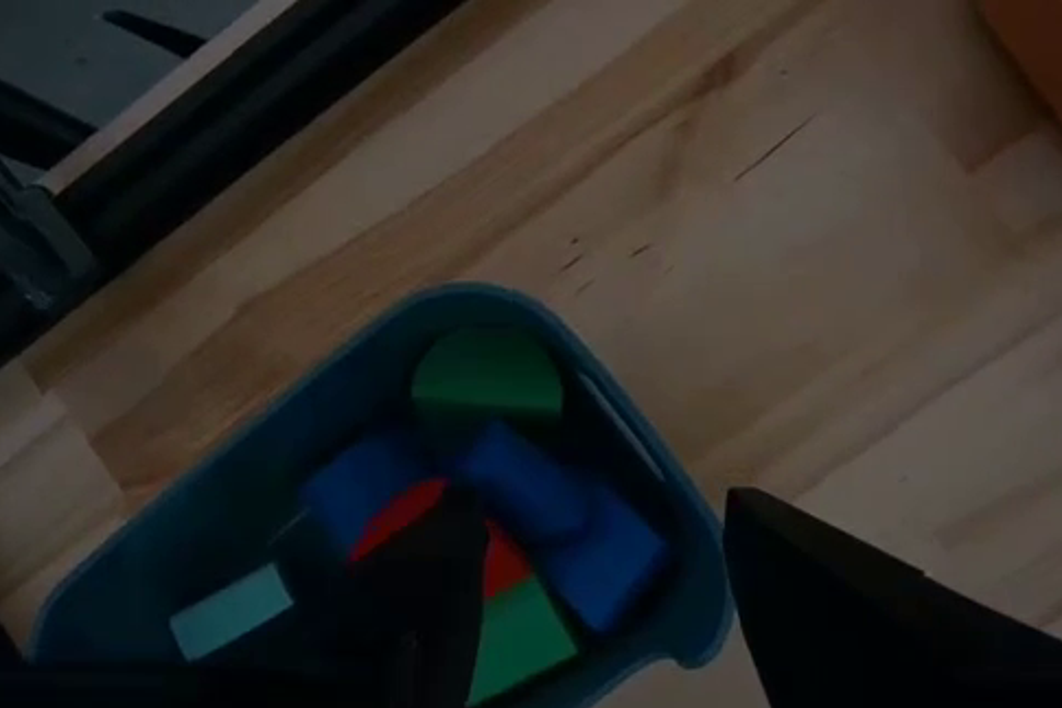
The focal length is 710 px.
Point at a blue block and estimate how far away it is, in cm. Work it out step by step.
Location: (598, 571)
Endpoints: (567, 601), (638, 514)
Apparent size = sqrt((638 - 567)^2 + (601 - 514)^2) = 112 px
Real size: about 2.9 cm
Depth = focal length * real size / apparent size = 710 * 2.9 / 112 = 18.4 cm
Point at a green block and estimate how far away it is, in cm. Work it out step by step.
Location: (487, 371)
Endpoints: (414, 372), (557, 372)
Apparent size = 557 - 414 = 143 px
Real size: about 3.6 cm
Depth = focal length * real size / apparent size = 710 * 3.6 / 143 = 17.9 cm
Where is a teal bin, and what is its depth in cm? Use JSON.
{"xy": [193, 540], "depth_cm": 18.8}
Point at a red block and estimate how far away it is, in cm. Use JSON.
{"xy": [506, 566], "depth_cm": 17.9}
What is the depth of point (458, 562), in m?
0.082
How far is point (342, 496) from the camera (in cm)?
19.7
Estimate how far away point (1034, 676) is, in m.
0.054
